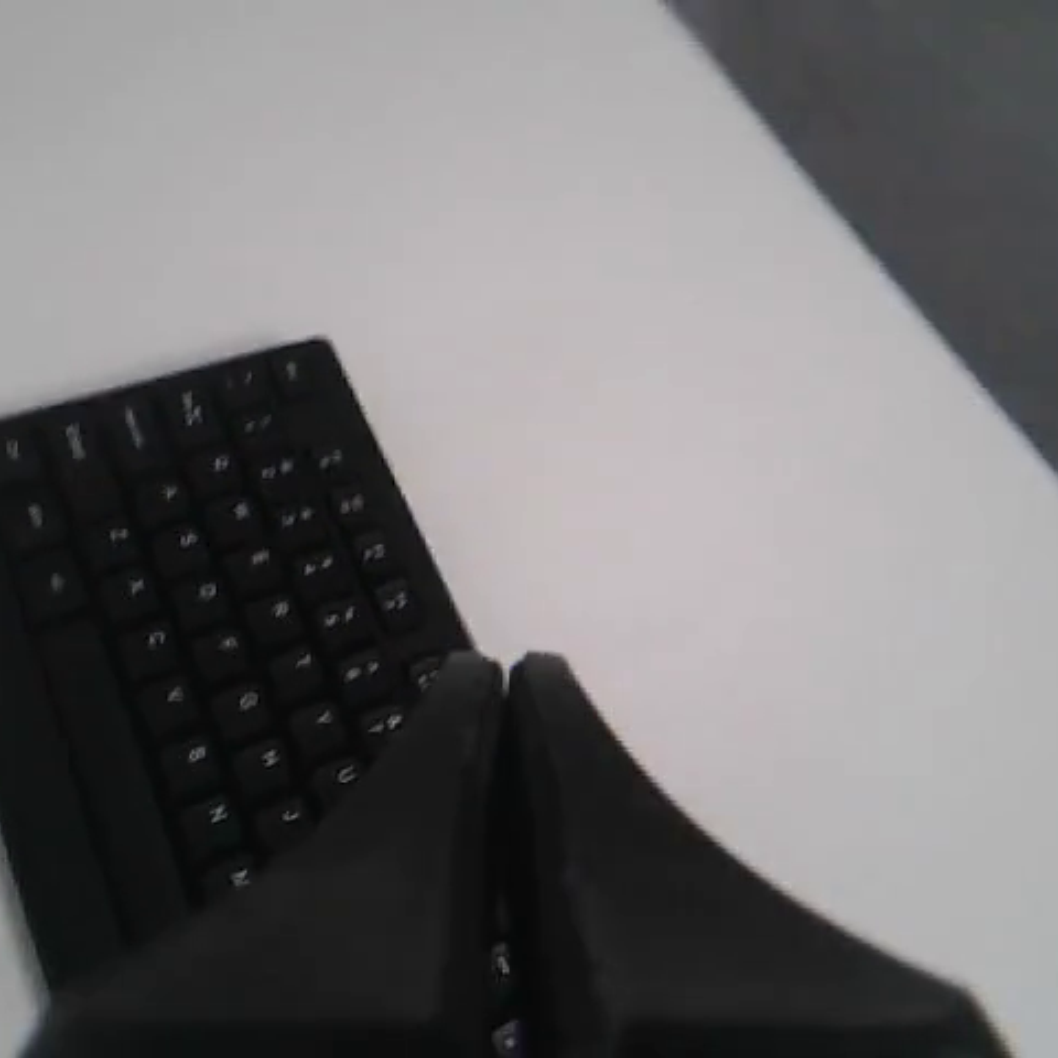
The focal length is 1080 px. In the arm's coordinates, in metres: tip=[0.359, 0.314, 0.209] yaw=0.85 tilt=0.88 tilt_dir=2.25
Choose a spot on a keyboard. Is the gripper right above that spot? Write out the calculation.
Keyboard: at (206, 618)
Going straight down, the gripper lands at: (312, 972)
Gap right in the picture: about -0.043 m
Gap up in the picture: about 0.098 m
Picture right, in the arm's axes = (cos(yaw), sin(yaw)) = (cos(0.85), sin(0.85)) = (0.660, 0.751)
Picture up, in the arm's axes = (-sin(yaw), cos(yaw)) = (-0.751, 0.660)
Move = gap right * picture right + gap up * picture up = -0.043 * (0.660, 0.751) + 0.098 * (-0.751, 0.660) = (-0.102, 0.032) m
Goal = tip + move = (0.359, 0.314) + (-0.102, 0.032) = (0.257, 0.346) m
Distance to move = sqrt((-0.102)^2 + 0.032^2) = 0.107 m
Lined up (within 0.02 m)? 0.107 >= 0.02, so no
